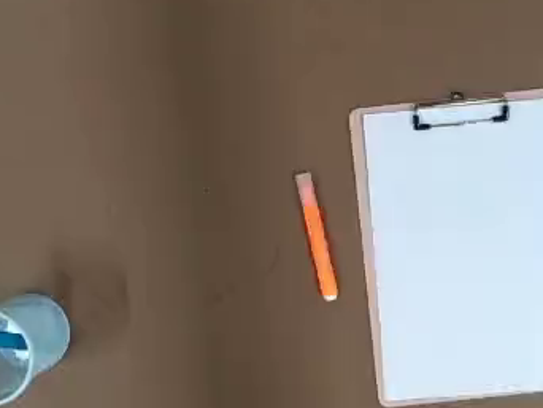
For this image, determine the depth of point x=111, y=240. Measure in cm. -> 64.5
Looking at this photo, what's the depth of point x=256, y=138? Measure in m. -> 0.634
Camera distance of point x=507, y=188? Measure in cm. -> 62.2
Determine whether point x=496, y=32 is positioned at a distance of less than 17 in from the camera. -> no
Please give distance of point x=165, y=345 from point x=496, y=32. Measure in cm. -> 46.8
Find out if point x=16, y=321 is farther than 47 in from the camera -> no
